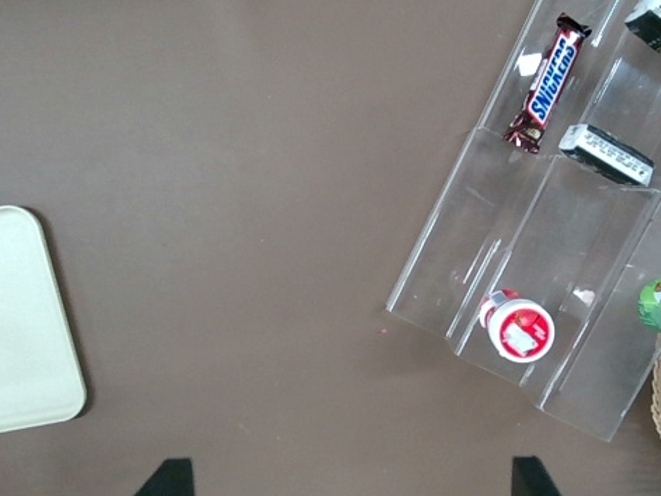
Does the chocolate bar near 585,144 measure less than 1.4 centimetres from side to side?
no
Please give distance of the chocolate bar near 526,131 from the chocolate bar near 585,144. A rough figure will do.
About 7 centimetres apart.
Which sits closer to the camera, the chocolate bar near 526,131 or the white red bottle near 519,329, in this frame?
Closer: the white red bottle
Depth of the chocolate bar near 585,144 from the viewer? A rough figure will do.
The depth is 48 centimetres.
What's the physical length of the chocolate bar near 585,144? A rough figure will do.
About 8 centimetres.
